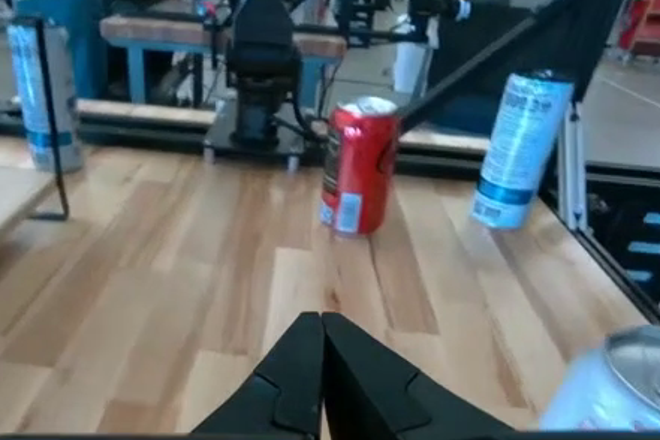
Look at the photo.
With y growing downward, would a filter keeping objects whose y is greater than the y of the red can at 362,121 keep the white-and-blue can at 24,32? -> no
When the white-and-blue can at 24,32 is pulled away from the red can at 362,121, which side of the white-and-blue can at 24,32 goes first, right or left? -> left
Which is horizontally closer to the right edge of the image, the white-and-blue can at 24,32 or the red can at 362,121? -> the red can
